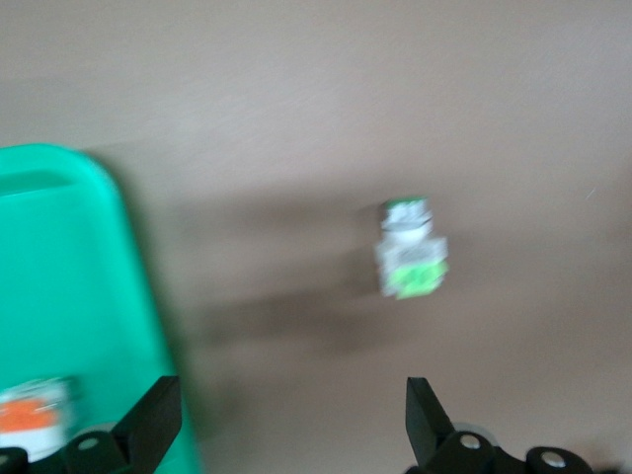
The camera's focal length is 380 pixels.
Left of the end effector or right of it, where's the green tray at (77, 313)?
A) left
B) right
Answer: A
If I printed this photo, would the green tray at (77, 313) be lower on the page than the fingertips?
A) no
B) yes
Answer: A
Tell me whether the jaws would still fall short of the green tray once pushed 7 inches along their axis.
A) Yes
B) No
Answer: B
